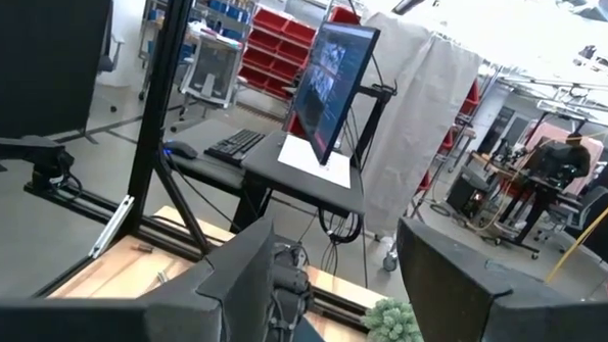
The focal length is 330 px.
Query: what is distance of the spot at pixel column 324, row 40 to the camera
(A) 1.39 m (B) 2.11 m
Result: A
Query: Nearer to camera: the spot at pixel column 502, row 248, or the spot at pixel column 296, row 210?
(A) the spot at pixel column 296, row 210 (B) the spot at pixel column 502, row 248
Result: A
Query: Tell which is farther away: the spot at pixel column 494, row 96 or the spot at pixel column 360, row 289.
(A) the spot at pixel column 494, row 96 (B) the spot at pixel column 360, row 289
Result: A
